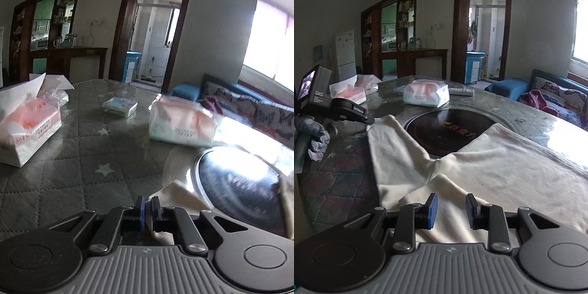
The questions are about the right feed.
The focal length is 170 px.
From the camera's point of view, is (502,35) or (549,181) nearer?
(549,181)

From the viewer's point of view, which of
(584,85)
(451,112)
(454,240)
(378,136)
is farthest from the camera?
(584,85)

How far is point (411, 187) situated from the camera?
0.752 feet

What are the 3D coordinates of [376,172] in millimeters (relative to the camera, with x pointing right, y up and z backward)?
(-104, -40, -256)

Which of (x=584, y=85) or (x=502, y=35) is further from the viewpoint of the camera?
(x=502, y=35)

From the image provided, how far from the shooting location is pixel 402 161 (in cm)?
28.8

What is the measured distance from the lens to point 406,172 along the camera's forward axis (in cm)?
26.4

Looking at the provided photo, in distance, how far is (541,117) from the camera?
472 millimetres

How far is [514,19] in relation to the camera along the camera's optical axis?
57.22 inches

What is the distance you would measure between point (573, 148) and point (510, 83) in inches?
48.88

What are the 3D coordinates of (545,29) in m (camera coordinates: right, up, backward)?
(1.142, 1.374, -1.284)

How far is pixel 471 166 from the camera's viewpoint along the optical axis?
0.896 ft

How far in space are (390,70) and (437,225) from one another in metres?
4.485

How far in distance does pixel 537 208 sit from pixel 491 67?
4631 mm

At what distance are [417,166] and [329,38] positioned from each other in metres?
4.659

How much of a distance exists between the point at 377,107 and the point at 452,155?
1.137 ft

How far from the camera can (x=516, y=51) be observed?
5.451 ft

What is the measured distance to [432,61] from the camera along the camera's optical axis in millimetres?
2463

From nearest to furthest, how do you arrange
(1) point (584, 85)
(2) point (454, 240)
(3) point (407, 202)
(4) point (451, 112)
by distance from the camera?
(2) point (454, 240)
(3) point (407, 202)
(4) point (451, 112)
(1) point (584, 85)

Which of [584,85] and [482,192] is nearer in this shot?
[482,192]

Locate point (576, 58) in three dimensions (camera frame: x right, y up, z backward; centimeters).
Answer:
(196.1, 137.8, -161.3)

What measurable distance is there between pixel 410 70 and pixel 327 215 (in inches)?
114.36

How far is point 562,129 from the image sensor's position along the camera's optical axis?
412 mm
